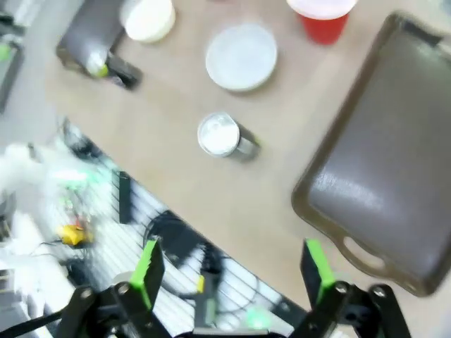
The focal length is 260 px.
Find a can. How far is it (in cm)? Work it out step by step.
Position in the image: (223, 137)
Endpoints: (214, 156), (240, 124)
Apparent size = √((240 - 214)² + (156 - 124)²) = 41 px
Actual size ≈ 5.0 cm
Depth = focal length × actual size / apparent size = 260 × 5.0 / 41 = 31.7 cm
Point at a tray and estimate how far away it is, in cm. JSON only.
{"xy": [373, 188], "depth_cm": 33.7}
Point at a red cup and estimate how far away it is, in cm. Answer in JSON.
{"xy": [325, 32], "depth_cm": 31.7}
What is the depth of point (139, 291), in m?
0.092
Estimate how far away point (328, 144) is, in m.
0.352
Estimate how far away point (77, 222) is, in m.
0.696
